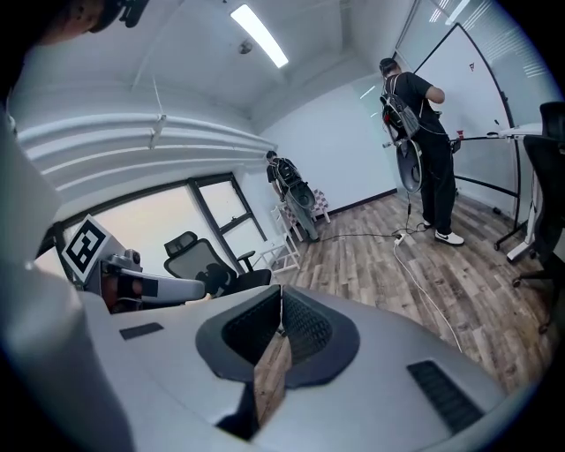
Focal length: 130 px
**Question:** camera distance: point [348, 256] less than point [243, 156]? (yes/no)
**Answer:** Yes

**Question:** What is the depth value of point [346, 248]?
**Answer:** It's roughly 5 feet from the lens.

**Question:** Camera-to-point [355, 120] range?
**Answer:** That's 7 feet.

